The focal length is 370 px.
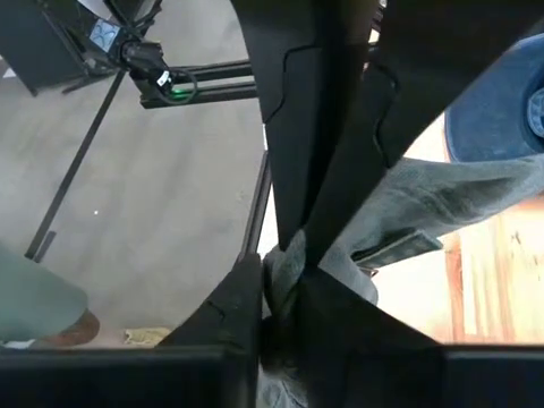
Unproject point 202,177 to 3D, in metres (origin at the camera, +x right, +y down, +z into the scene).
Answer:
(-0.329, -0.125, 1.710)

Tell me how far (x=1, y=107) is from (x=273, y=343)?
3422mm

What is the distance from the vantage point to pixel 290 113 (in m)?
0.076

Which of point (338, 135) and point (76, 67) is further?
point (76, 67)

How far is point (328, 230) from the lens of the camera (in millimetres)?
88

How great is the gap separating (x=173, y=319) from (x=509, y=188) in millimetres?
1440

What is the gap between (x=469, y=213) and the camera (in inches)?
4.34

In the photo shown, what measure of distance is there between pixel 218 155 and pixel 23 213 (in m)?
1.214

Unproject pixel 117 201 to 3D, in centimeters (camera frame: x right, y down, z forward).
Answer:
(-78.3, -1.4, 179.9)

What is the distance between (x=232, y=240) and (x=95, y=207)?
827 millimetres

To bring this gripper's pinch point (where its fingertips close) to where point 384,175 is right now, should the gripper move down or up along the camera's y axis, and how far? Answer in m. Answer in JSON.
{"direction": "up", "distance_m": 0.024}

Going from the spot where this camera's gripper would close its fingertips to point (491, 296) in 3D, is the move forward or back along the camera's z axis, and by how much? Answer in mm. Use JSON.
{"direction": "forward", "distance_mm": 263}

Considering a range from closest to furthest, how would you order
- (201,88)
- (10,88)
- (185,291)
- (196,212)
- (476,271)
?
(476,271)
(201,88)
(185,291)
(196,212)
(10,88)

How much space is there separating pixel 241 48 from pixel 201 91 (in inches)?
64.28

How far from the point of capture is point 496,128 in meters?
0.442

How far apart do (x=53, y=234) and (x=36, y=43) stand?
54.19 inches

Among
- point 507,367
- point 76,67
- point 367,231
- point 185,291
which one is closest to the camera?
point 507,367

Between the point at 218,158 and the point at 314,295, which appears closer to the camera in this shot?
the point at 314,295

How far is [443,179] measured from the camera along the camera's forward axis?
0.103 meters

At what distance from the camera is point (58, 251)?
1.751 meters

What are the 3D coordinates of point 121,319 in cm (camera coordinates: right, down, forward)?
(-61.7, 47.3, 145.8)

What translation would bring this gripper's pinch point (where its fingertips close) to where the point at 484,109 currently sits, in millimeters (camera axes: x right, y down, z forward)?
(246, -130, 340)

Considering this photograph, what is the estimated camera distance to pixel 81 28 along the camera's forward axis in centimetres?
50.6

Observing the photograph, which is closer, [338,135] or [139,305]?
[338,135]

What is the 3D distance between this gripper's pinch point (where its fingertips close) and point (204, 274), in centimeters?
139.9

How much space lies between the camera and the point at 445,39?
0.184 ft

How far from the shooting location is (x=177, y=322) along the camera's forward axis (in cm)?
138.5
